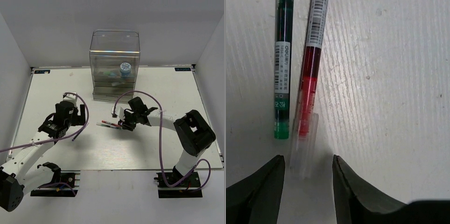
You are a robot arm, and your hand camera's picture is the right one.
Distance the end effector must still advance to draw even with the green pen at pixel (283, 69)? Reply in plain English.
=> The green pen at pixel (283, 69) is 3.5 cm ahead.
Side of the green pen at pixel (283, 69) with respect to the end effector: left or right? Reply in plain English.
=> The green pen at pixel (283, 69)? left.
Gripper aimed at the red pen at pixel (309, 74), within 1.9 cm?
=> no
